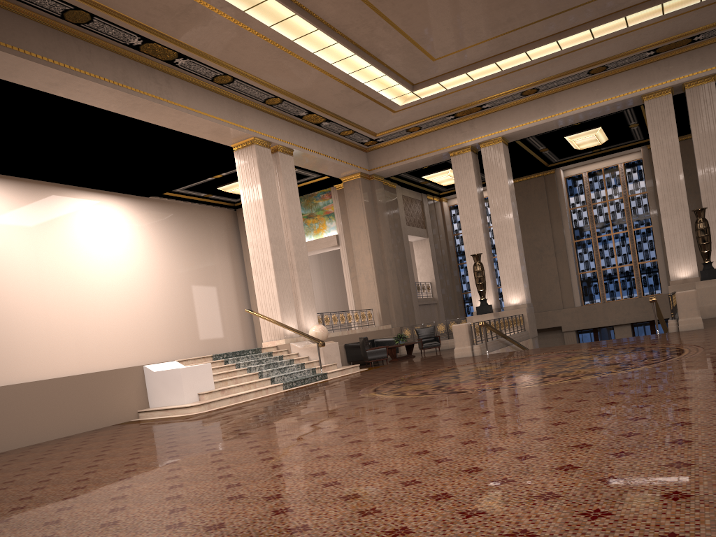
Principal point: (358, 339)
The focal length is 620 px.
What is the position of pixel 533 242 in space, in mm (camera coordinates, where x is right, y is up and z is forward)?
(7298, 4023, 25567)

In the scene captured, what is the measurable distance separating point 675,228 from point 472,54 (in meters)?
7.43

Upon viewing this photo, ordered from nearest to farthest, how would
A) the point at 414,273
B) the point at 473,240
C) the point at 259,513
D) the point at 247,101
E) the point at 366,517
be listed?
the point at 366,517
the point at 259,513
the point at 247,101
the point at 473,240
the point at 414,273

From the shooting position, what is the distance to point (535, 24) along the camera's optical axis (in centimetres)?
1431

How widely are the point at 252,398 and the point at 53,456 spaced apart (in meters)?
4.74

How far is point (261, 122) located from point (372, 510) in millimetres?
14653

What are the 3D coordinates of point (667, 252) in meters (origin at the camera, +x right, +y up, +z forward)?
(8.69, 2.45, 17.30)

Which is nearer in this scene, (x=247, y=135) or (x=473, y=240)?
(x=247, y=135)

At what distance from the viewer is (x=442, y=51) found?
1500cm

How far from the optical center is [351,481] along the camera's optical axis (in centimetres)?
399

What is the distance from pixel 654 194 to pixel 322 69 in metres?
14.9

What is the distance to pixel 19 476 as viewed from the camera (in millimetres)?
6416

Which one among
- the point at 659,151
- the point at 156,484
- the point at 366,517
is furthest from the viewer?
the point at 659,151

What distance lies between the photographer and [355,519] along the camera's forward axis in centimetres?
315

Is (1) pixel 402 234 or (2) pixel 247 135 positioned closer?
(2) pixel 247 135

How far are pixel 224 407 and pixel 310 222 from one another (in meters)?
13.2

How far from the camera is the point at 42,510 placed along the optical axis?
14.9ft

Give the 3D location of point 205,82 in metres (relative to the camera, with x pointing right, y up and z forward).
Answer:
(-3.52, 5.95, 14.25)

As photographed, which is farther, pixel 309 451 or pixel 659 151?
pixel 659 151

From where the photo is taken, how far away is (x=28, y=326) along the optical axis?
1590 cm

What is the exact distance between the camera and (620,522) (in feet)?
8.38

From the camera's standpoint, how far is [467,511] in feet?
9.87

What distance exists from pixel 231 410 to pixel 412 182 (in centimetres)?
1634
